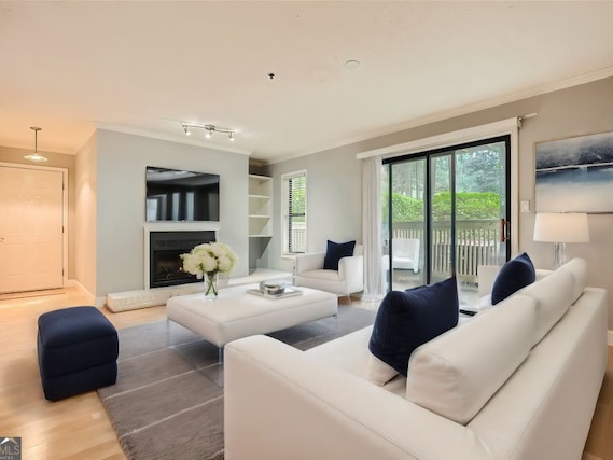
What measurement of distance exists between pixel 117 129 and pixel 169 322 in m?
2.74

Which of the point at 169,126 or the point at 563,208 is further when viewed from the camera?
the point at 169,126

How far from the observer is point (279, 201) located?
21.2ft

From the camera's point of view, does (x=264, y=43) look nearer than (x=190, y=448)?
No

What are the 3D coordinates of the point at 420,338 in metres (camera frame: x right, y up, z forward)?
(0.40, -0.38, 1.14)

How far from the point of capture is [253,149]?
18.7ft

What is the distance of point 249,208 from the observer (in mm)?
6539

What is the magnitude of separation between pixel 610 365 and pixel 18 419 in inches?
158

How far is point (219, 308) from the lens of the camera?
2565 millimetres

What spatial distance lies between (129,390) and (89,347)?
1.25 feet

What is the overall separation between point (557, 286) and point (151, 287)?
14.9ft

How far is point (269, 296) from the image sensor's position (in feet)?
9.55

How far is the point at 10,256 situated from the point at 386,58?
242 inches

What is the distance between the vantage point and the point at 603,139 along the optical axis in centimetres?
296

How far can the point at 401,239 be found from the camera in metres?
4.62

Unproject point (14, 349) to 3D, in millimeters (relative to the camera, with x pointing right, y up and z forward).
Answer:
(-2553, -1044, 2760)

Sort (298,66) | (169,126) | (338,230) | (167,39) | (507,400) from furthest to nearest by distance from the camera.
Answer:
(338,230) → (169,126) → (298,66) → (167,39) → (507,400)

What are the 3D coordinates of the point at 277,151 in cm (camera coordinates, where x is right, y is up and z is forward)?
(-54, 144, 592)

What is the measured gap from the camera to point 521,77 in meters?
3.07

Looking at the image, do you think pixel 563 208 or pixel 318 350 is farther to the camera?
pixel 563 208

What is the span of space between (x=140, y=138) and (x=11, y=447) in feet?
12.8

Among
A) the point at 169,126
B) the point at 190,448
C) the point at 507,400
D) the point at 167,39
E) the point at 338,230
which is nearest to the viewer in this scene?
the point at 507,400

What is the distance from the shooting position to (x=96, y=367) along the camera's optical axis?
209cm
